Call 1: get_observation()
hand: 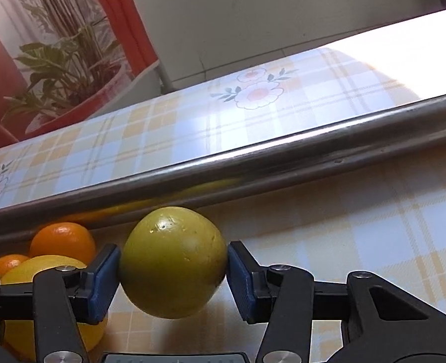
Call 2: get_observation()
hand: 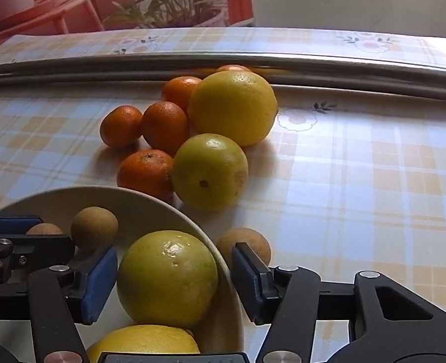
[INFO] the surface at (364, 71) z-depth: 28.8 cm
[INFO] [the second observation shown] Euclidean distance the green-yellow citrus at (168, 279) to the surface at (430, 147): 21.8 cm
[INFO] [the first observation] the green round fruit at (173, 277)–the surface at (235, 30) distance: 124.0 cm
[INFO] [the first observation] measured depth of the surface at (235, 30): 123.1 cm
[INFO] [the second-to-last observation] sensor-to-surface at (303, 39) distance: 127.5 cm
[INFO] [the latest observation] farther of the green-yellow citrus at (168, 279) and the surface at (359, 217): the surface at (359, 217)
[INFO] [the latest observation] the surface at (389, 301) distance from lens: 8.0 cm
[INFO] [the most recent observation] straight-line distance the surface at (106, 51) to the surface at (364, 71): 30.6 cm
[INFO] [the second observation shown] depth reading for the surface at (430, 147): 24.7 cm
